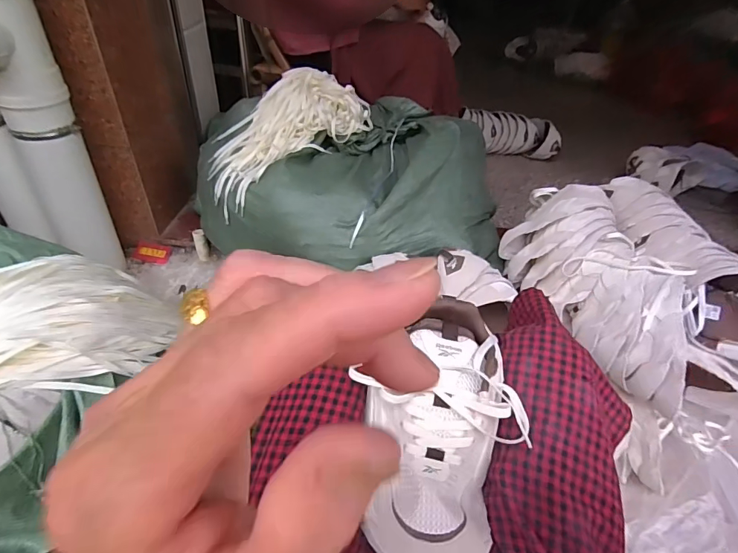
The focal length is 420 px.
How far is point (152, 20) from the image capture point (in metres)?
0.921

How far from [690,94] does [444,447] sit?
6.354 feet

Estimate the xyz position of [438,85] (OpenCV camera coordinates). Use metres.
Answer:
(0.202, -0.555, 1.225)

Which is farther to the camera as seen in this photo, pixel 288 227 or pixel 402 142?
pixel 402 142

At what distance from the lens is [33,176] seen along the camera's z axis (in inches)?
33.23

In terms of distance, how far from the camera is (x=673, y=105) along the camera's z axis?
1.738 m

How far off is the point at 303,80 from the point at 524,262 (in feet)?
1.995

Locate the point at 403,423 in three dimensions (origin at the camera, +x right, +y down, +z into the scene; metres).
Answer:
(0.030, 0.128, 0.369)

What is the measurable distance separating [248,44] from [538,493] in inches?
56.92

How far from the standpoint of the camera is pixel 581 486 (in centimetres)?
35.5

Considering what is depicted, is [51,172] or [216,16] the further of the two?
[216,16]

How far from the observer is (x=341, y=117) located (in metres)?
0.912

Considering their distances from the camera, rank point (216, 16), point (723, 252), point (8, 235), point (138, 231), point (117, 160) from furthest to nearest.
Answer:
point (216, 16)
point (138, 231)
point (117, 160)
point (723, 252)
point (8, 235)

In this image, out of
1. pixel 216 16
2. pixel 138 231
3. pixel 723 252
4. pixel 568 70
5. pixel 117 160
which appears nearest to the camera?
pixel 723 252

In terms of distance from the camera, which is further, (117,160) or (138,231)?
(138,231)

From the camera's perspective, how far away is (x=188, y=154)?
1107 millimetres

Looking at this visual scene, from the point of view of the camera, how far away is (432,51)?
1.203 meters

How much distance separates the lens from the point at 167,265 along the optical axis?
41.48 inches

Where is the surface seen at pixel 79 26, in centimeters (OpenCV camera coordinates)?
(-52.6, -45.5, 76.8)

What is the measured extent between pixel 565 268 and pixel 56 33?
40.26 inches

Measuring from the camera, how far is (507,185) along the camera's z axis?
1.417 m

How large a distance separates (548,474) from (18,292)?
2.067 ft

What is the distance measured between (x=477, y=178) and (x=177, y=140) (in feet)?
2.445
